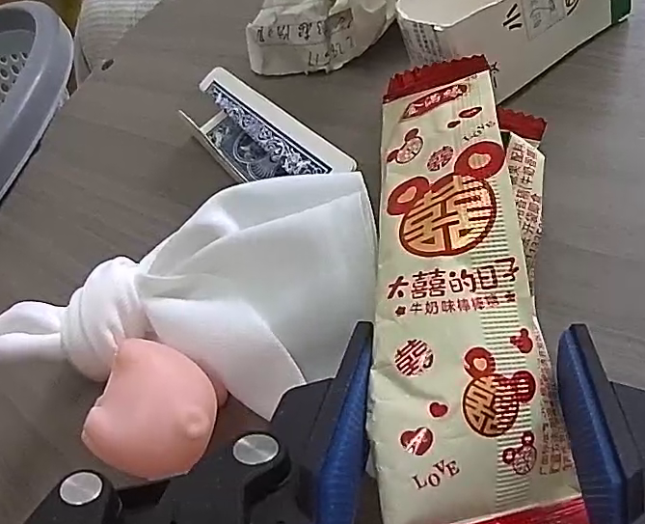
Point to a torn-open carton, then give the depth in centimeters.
[520, 9], 15.7 centimeters

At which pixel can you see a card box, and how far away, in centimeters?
[264, 134], 18.6 centimeters

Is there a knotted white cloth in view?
Yes.

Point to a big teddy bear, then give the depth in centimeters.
Not in this picture.

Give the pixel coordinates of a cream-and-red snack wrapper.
[462, 240]

